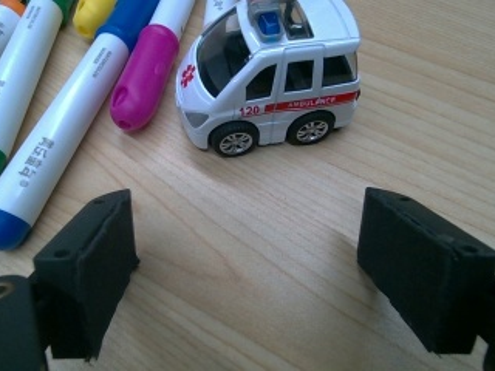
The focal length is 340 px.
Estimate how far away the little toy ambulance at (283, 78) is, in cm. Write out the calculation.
Physical size ≈ 6.0 cm
Opposite edges: (177, 78), (358, 78)
Apparent size = 358 - 177 = 181 px
Distance = focal length · physical size / apparent size = 340 · 6.0 / 181 = 11.3 cm
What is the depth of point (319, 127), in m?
0.120
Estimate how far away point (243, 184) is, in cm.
11.8
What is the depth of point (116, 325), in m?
0.095
